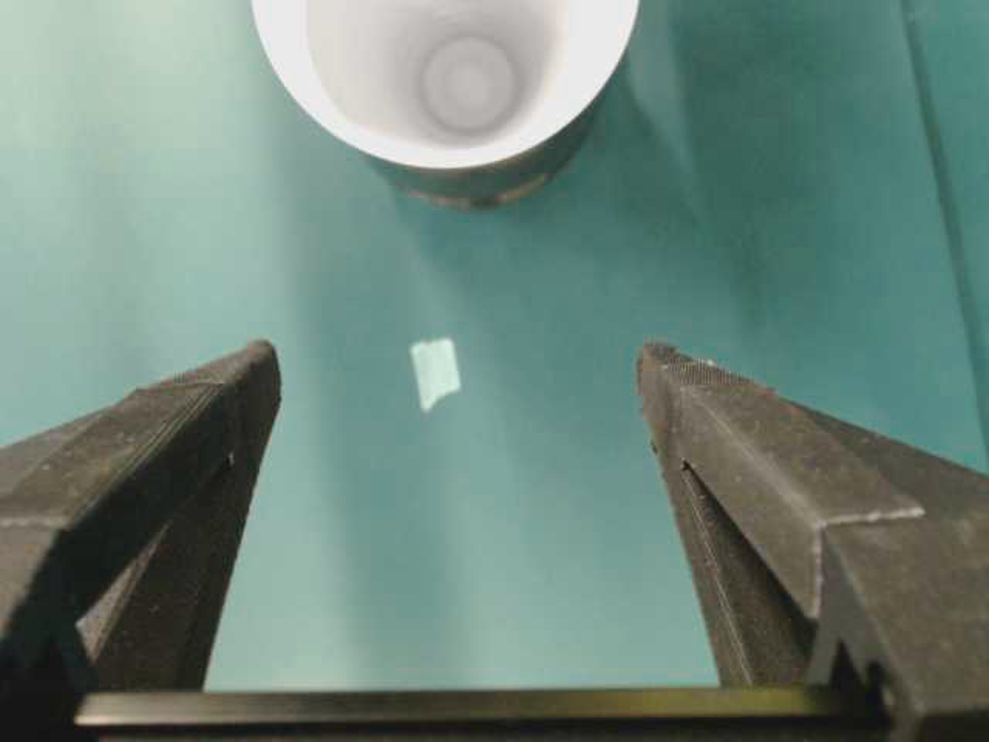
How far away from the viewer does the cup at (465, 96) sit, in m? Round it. 0.28 meters
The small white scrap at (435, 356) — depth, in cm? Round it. 29 centimeters
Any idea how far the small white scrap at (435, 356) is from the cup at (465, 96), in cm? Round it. 7 centimeters
